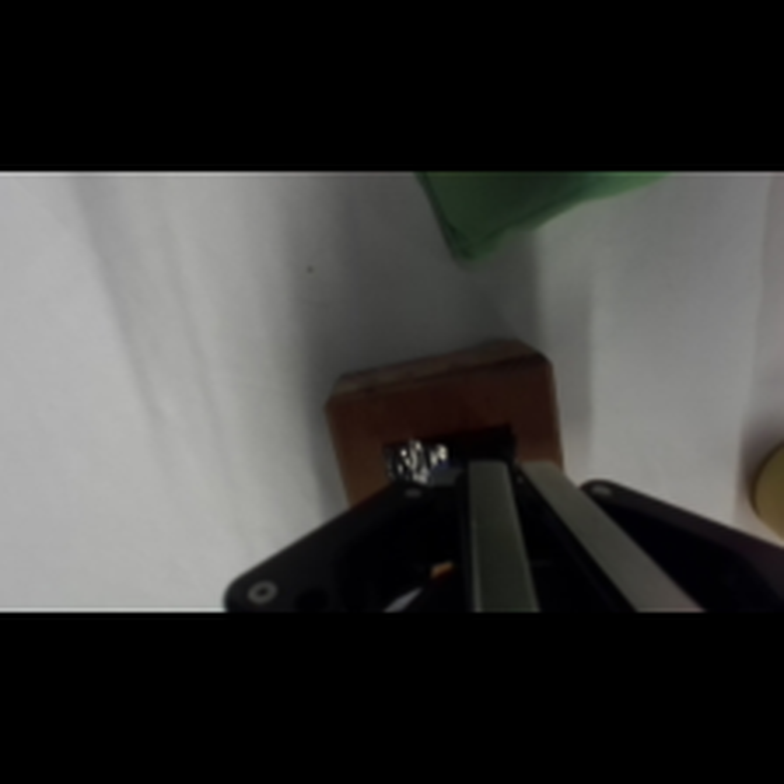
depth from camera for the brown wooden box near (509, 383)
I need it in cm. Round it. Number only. 16
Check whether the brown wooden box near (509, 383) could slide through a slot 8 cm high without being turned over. Yes
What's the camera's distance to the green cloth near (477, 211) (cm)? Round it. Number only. 18
